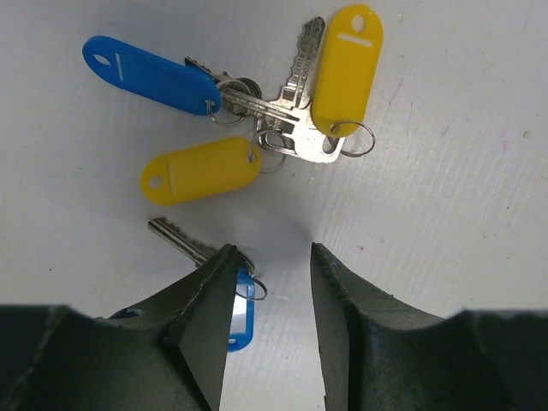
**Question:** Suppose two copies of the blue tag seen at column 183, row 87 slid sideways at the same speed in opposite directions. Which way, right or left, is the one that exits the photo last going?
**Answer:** Right

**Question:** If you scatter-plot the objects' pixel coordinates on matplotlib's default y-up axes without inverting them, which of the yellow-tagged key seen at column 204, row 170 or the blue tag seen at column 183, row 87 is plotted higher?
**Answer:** The yellow-tagged key

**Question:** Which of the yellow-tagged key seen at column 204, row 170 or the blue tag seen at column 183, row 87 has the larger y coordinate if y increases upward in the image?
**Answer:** The blue tag

